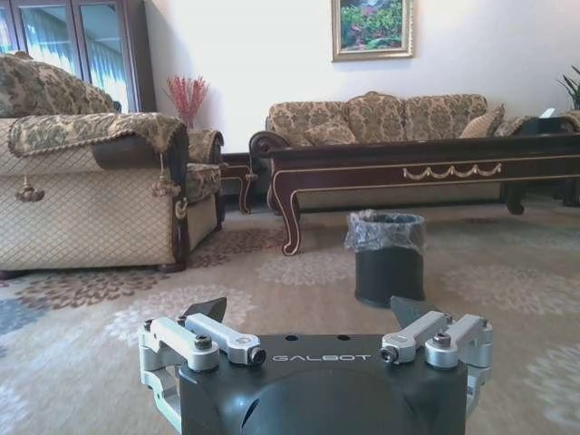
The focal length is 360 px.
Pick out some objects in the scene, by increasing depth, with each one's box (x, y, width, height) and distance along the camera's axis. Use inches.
- black trash can: [345, 210, 80, 98]; 40.3 in
- beige floral sofa: [0, 54, 223, 222]; 56.3 in
- dark wood coffee table: [268, 133, 312, 123]; 64.4 in
- wooden side table: [221, 153, 36, 61]; 113.7 in
- patterned throw pillow: [459, 104, 46, 35]; 113.8 in
- patterned throw pillow: [278, 130, 35, 18]; 114.3 in
- patterned throw pillow: [304, 121, 53, 24]; 123.1 in
- dark wood glass cabinet: [0, 0, 156, 111]; 124.4 in
- beige floral sofa: [250, 92, 279, 117]; 130.6 in
- framed painting: [331, 0, 82, 62]; 135.8 in
- red decorative branches: [166, 76, 43, 52]; 136.7 in

